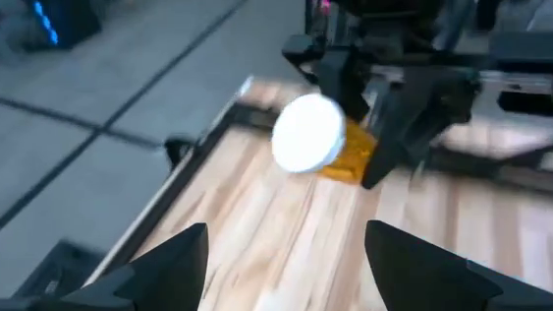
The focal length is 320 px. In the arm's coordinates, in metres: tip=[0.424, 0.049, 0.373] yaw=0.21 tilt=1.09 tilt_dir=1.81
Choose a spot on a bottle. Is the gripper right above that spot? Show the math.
Bottle: pixel (326, 143)
Spot straight below the gripper: below the image
Error right in the image: about 0.026 m
Error up in the image: about 0.068 m
Image right, in the arm's axes = (cos(yaw), sin(yaw)) = (cos(0.21), sin(0.21)) = (0.978, 0.208)
Image up, in the arm's axes = (-sin(yaw), cos(yaw)) = (-0.208, 0.978)
Move = error right * image right + error up * image up = 0.026 * (0.978, 0.208) + 0.068 * (-0.208, 0.978) = (0.011, 0.072) m
Target = tip + move = (0.424, 0.049) + (0.011, 0.072) = (0.435, 0.121) m
Distance to move = sqrt(0.011^2 + 0.072^2) = 0.073 m
Lined up (within 0.02 m)? 0.073 >= 0.02, so no
